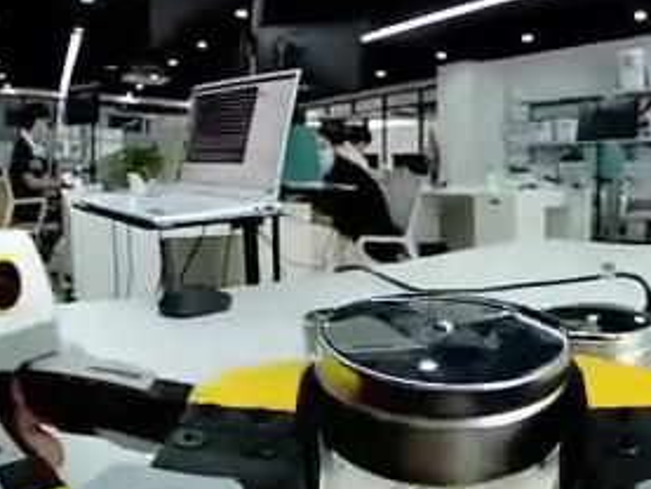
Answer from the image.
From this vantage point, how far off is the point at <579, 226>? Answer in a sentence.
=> From where the picture was taken, the point at <579, 226> is about 3.75 metres away.
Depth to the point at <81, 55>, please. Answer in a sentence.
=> The point at <81, 55> is at a depth of 5.57 metres.
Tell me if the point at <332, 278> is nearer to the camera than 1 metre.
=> yep
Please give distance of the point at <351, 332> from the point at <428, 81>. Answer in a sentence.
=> The direct distance between the point at <351, 332> and the point at <428, 81> works out to 6.12 metres.
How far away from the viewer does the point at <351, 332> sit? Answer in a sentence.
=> The range from the camera to the point at <351, 332> is 0.10 metres.
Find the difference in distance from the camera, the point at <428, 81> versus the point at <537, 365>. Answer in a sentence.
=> The front-to-back separation from the point at <537, 365> back to the point at <428, 81> is 5.66 metres.
